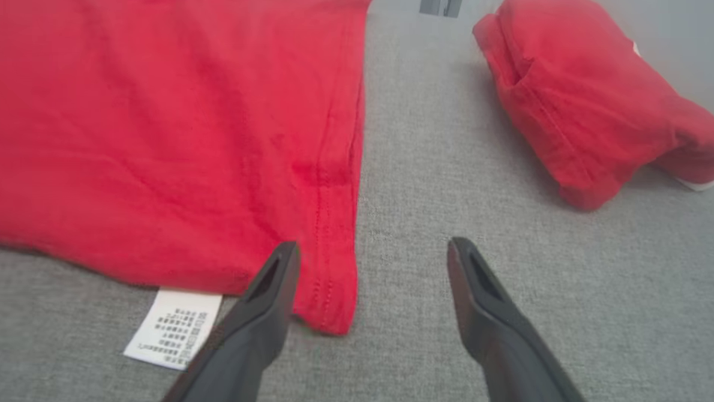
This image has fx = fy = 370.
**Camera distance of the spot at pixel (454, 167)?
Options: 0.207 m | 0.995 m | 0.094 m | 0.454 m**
0.207 m

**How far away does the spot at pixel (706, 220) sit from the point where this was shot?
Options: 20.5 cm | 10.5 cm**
20.5 cm

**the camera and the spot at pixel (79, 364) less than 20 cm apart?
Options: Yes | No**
Yes

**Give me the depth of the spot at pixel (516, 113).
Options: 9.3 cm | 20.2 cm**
20.2 cm

